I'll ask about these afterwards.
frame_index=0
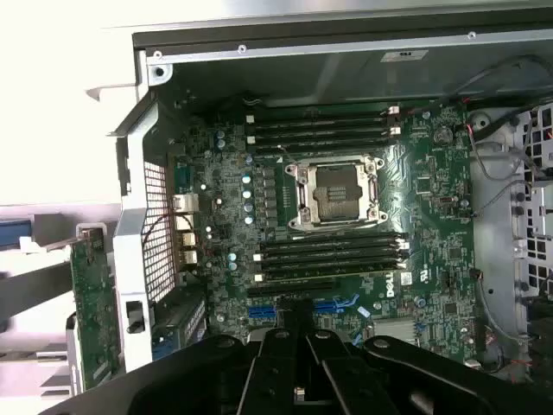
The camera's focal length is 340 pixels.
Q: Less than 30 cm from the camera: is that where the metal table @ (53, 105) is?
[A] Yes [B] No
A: B
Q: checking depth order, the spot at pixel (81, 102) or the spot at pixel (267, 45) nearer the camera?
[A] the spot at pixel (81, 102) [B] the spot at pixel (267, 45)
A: B
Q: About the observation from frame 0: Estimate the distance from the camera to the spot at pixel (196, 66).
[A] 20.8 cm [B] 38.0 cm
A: A
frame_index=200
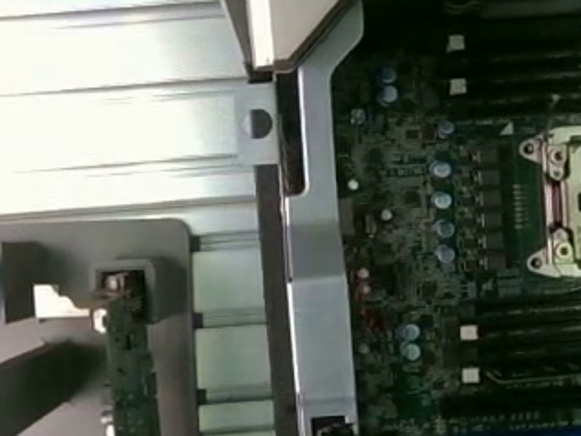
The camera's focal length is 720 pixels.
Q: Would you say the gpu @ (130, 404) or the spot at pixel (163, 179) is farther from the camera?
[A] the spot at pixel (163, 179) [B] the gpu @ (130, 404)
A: A
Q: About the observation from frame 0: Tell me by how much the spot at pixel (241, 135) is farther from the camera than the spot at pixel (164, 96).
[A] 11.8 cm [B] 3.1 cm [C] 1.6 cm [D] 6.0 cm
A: A
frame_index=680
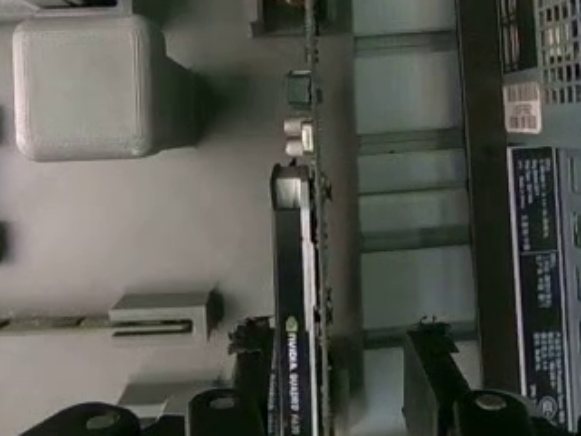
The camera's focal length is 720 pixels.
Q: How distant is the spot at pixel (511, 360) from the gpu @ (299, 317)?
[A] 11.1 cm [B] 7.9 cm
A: A
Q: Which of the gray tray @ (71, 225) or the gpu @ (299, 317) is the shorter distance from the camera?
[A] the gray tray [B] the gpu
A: B
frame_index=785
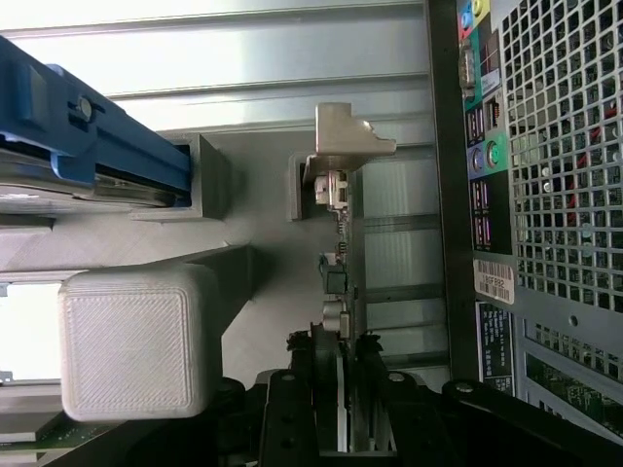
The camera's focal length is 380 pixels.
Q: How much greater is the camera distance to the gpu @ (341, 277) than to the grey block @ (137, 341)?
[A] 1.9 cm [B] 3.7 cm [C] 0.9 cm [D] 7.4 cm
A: D
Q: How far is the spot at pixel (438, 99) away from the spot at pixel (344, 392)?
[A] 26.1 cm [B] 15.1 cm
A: B
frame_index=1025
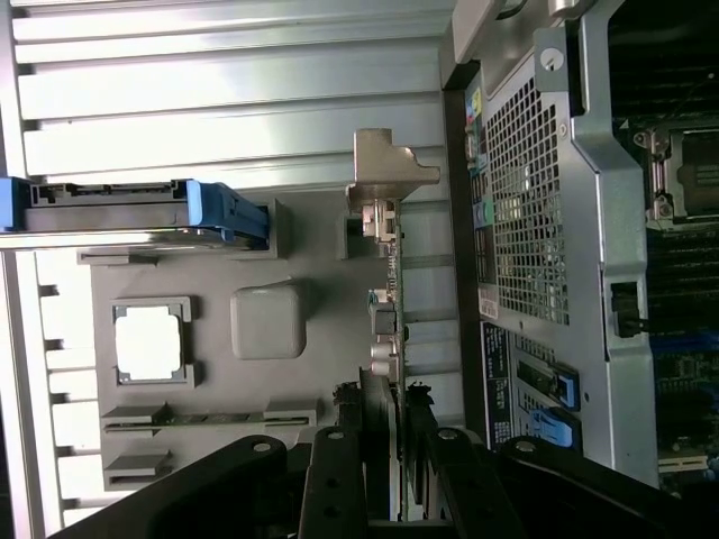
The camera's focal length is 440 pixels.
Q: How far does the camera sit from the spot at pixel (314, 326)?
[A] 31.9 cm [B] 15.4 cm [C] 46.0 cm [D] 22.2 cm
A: A
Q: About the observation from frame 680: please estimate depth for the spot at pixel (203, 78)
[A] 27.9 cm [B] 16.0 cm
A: A
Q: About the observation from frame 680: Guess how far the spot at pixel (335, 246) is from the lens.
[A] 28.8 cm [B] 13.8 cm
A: A
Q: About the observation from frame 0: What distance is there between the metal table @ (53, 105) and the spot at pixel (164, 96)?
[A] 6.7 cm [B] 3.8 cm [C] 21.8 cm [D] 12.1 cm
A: C
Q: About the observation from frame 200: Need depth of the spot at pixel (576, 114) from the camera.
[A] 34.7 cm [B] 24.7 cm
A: A
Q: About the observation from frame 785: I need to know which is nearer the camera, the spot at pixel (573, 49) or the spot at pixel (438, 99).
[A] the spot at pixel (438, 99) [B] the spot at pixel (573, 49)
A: B
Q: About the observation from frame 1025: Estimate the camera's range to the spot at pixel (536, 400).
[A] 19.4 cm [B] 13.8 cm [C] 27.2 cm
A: C
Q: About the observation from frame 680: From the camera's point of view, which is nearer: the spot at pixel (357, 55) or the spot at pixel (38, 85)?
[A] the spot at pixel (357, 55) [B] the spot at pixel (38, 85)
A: B
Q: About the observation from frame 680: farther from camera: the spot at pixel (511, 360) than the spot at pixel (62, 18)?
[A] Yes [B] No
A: A
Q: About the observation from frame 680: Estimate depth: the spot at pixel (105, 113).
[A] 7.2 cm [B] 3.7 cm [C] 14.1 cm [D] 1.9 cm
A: C
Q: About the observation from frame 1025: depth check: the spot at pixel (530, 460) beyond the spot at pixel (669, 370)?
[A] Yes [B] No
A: B
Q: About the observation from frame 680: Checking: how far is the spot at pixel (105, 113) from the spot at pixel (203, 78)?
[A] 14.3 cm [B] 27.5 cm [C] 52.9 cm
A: A
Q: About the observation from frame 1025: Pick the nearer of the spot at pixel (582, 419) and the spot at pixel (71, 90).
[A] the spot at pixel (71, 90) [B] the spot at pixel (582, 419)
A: B
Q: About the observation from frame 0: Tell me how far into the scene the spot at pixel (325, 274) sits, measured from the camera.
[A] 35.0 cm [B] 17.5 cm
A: A
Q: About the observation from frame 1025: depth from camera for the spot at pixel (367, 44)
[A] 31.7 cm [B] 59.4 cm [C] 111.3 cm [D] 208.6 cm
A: A
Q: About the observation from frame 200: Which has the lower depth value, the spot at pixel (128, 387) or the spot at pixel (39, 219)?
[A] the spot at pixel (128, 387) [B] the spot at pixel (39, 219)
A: A
